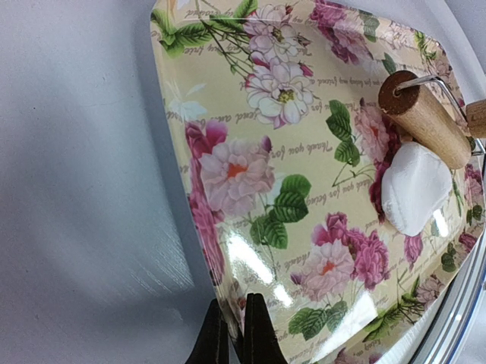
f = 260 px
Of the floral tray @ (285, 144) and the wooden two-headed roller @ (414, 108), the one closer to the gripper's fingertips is the floral tray.
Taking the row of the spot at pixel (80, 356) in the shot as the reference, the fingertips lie above it.
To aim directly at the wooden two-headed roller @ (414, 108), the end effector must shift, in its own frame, up.
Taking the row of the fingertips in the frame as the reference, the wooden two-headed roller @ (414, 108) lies above it.
